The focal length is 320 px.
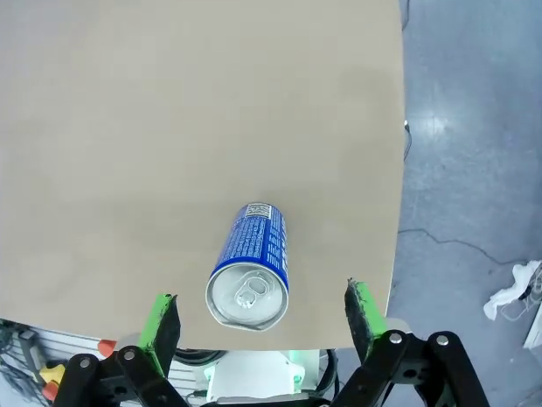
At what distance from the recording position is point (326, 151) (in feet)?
1.002

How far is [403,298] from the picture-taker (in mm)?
1425

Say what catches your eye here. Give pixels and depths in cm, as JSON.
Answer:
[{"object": "can", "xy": [250, 265], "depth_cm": 18.9}]

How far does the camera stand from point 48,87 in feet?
0.943

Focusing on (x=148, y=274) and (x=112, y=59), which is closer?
(x=112, y=59)

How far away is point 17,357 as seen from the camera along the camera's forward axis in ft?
1.866

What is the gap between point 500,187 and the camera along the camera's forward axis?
125.0 cm

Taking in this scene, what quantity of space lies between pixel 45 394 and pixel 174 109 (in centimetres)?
74.4

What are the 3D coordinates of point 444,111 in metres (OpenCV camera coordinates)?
(0.749, -0.399, 1.181)

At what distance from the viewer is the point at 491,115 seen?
3.822ft

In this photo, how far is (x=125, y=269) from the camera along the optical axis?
349 millimetres

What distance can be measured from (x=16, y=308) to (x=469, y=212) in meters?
1.652

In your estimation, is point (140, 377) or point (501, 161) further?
point (501, 161)

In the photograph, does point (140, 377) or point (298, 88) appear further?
point (298, 88)

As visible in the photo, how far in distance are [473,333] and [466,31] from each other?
5.325ft

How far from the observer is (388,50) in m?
0.275

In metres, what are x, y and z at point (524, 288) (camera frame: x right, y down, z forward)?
(1.414, 0.463, 1.304)

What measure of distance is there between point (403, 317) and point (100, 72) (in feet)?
5.344
